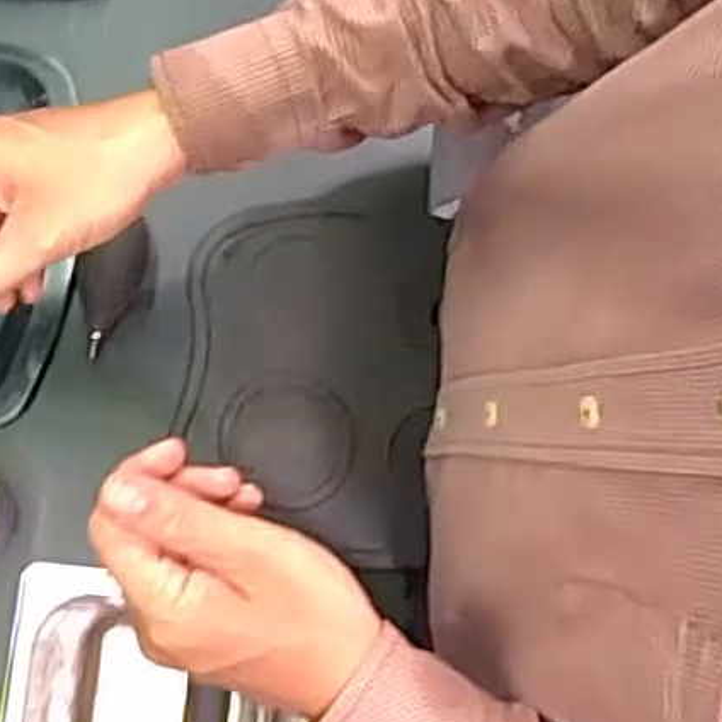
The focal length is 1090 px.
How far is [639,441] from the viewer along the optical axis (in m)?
0.358

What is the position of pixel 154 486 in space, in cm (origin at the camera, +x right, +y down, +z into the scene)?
(-8.0, 4.8, 42.1)

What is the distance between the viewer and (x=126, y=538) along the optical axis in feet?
1.380

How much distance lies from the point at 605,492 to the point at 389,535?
258 millimetres

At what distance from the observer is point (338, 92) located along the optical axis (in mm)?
470

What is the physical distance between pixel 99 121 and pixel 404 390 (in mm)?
266

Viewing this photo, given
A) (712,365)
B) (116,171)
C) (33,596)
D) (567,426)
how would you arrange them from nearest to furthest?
(712,365)
(567,426)
(116,171)
(33,596)

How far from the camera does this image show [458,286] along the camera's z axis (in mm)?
638

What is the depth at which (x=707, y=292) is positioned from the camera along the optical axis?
1.100ft

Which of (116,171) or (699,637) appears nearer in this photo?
(699,637)

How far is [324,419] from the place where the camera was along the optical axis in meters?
0.639

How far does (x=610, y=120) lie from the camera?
391mm

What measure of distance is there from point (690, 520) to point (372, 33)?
0.757 ft

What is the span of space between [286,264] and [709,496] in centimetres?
36.6

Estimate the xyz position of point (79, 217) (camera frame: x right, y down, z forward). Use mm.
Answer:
(-120, -61, 453)

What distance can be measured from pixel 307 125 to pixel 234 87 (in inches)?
1.80

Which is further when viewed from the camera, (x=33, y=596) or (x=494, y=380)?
(x=33, y=596)

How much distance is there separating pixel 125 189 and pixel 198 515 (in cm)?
14.1

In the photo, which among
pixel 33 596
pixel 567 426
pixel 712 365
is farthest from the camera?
pixel 33 596

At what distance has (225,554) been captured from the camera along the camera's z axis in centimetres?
42.5

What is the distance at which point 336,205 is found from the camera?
2.150 feet

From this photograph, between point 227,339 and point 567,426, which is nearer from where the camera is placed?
point 567,426

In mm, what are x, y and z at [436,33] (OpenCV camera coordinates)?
(31, -138, 457)
